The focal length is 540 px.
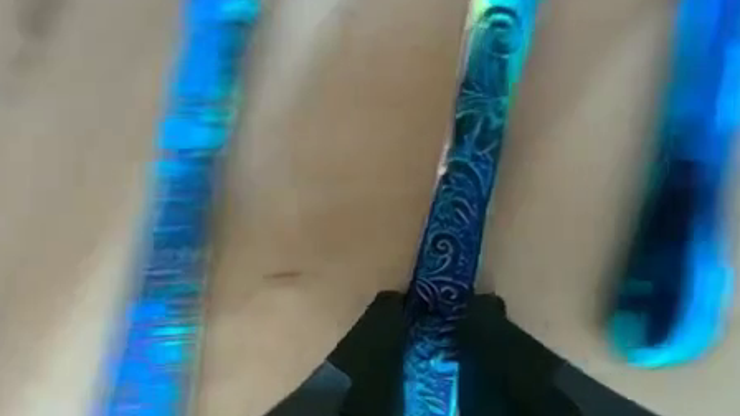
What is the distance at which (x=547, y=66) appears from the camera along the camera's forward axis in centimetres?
8.4

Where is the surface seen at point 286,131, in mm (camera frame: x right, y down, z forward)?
(-14, -13, 92)

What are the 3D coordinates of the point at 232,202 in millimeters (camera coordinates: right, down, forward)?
(-25, -1, 96)

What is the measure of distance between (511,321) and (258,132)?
55 millimetres

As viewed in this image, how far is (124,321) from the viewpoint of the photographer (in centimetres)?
10.4

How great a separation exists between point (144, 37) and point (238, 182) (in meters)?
0.029

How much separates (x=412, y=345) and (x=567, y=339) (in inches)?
1.09

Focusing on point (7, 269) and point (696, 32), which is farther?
point (7, 269)

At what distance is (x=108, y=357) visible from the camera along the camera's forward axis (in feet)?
0.352

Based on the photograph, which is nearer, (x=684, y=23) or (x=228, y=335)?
(x=684, y=23)

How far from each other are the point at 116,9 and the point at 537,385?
88 millimetres

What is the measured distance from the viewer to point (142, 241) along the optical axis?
0.100 meters

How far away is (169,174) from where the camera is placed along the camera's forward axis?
96 millimetres

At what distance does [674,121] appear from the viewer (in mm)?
83

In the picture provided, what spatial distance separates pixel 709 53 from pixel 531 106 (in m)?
0.027

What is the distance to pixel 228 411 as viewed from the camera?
0.350 feet

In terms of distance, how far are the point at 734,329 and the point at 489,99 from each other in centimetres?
5.8

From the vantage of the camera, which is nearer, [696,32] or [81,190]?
[696,32]

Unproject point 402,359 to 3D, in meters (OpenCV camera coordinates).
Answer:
(0.005, 0.022, 0.078)

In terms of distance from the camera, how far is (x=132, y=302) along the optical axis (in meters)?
0.103

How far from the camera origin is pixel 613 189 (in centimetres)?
8.7
